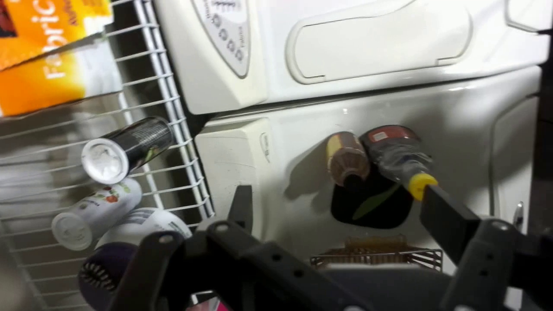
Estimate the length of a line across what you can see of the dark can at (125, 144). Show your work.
True size ≈ 3.9 cm
Endpoints: (119, 129), (135, 169)
Size in pixels = √((135 − 119)² + (169 − 129)²) = 43 px
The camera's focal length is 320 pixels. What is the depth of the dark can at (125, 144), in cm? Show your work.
Distance = focal length × true size ÷ size in pixels = 320 × 3.9 ÷ 43 = 29.0 cm
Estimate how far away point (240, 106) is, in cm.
55.8
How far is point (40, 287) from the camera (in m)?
0.484
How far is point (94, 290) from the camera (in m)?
0.307
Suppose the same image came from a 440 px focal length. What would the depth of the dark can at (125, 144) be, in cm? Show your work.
Distance = focal length × true size ÷ size in pixels = 440 × 3.9 ÷ 43 = 39.9 cm
